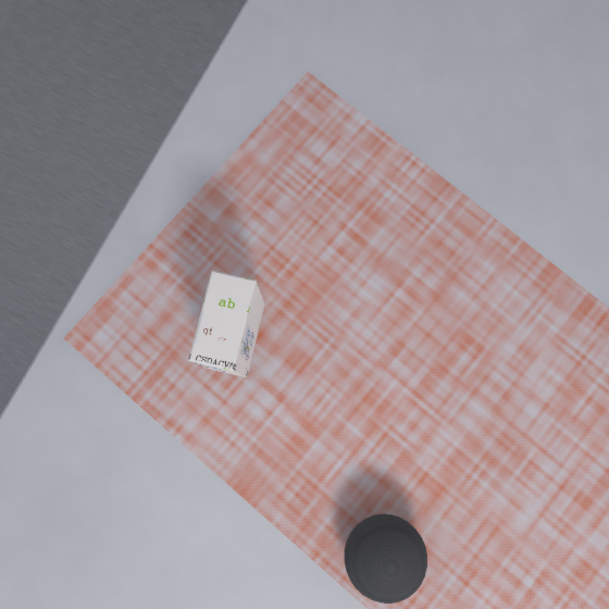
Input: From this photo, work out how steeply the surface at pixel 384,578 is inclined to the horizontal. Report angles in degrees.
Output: 16°.
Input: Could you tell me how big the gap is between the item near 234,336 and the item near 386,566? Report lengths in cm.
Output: 9 cm.
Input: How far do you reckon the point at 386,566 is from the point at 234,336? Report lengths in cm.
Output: 13 cm.
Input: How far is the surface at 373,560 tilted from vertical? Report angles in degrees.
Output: 65°.
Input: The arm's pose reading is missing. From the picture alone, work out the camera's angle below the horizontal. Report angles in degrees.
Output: 81°.
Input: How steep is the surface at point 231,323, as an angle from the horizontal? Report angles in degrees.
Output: 0°.
